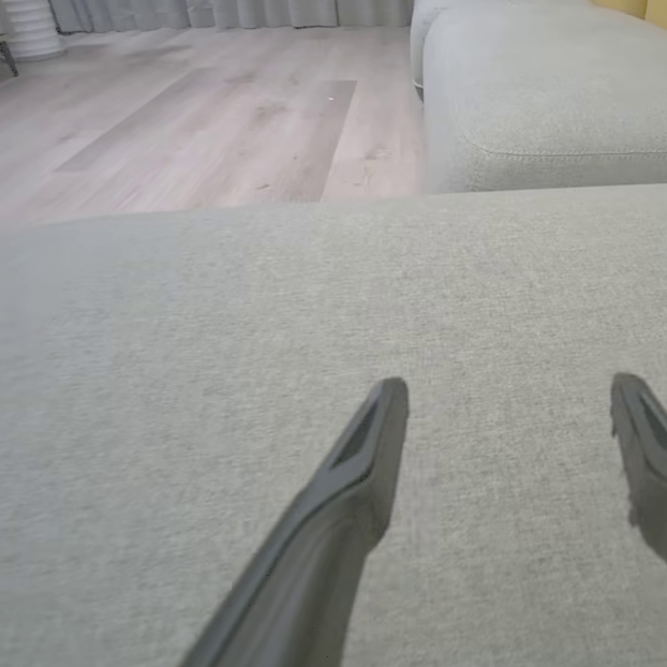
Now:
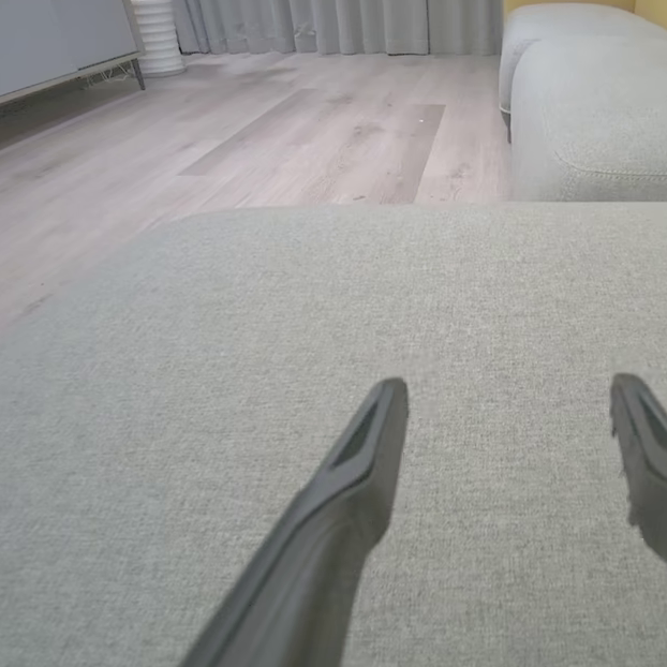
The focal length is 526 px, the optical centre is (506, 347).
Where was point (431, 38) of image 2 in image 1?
[340, 8]
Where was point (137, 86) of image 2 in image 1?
[9, 72]
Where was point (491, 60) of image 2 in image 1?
[404, 32]
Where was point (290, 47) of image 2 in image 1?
[183, 23]
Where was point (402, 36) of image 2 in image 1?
[308, 8]
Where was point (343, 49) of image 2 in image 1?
[244, 23]
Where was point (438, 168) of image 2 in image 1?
[350, 151]
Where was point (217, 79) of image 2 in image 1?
[101, 61]
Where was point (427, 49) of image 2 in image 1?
[336, 21]
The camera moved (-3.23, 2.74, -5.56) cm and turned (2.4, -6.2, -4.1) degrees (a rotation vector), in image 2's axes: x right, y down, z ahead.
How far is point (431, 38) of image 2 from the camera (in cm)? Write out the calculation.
Same point in image 1: (340, 8)
Lens distortion: too large to triangulate
Estimated depth ≈ 343.1 cm
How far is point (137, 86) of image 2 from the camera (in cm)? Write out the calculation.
Same point in image 1: (9, 72)
Lens distortion: too large to triangulate
Estimated depth ≈ 257.9 cm
